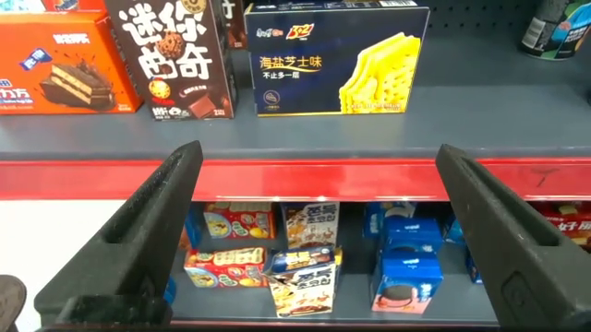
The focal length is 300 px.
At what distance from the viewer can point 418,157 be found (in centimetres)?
29.0

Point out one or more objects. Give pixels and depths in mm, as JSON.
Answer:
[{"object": "shelf", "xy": [480, 120], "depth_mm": 327}]

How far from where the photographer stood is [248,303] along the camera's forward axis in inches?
22.31

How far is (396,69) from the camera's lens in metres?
0.299

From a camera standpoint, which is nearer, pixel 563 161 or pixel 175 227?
pixel 175 227

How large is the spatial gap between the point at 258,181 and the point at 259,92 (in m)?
0.091

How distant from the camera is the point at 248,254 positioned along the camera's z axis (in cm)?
54.7

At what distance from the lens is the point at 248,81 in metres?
0.379

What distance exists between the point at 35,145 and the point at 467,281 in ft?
2.339

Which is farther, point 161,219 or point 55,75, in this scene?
point 55,75

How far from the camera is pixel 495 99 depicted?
0.360m

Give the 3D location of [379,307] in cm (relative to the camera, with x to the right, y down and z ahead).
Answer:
(15.0, 25.3, 54.8)

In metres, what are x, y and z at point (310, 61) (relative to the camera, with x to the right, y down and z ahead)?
(0.014, -0.100, 0.288)

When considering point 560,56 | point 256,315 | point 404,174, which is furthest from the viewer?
point 256,315

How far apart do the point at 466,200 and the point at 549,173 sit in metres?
0.259

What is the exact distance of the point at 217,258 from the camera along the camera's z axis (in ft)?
1.790

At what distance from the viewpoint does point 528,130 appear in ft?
1.036
